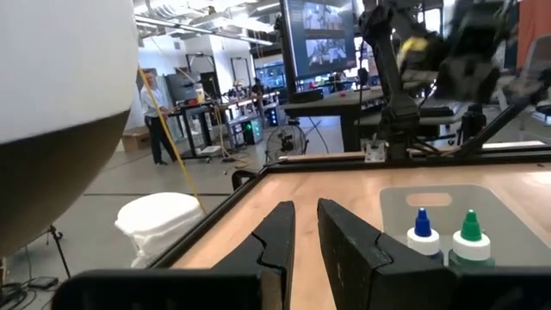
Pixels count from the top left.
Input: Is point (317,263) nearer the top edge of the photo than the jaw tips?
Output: no
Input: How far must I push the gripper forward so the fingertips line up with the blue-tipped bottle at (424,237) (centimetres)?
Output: about 11.6 cm
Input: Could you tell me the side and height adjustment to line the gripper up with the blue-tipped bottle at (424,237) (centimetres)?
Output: 12.2 cm right, 9.8 cm down
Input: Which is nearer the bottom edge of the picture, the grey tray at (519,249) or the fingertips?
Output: the grey tray at (519,249)
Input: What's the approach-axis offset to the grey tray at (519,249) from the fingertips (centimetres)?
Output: about 13.8 cm
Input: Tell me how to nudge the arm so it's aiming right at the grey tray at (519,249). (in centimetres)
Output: 23.7 cm right, 12.9 cm down
